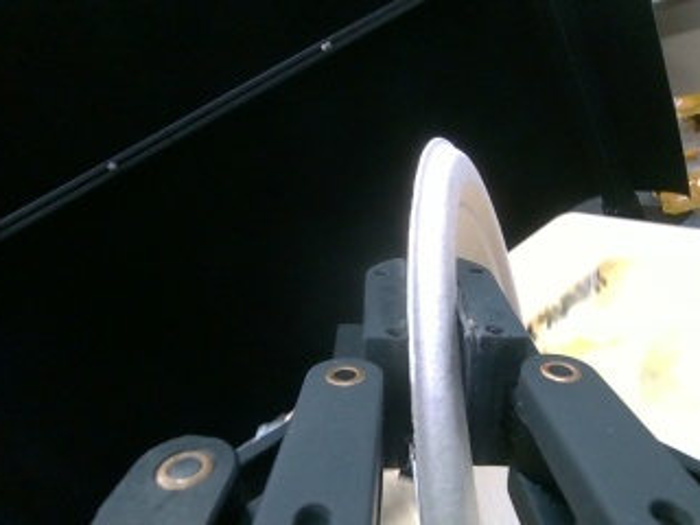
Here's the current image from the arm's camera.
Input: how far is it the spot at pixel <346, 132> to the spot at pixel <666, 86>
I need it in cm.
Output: 93.1
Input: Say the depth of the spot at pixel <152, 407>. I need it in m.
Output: 1.344
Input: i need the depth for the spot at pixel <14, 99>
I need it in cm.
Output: 109.4
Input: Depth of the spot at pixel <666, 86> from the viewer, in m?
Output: 1.308
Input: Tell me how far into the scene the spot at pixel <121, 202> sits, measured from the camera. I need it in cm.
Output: 121.2
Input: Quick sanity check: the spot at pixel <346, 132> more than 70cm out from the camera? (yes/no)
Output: yes
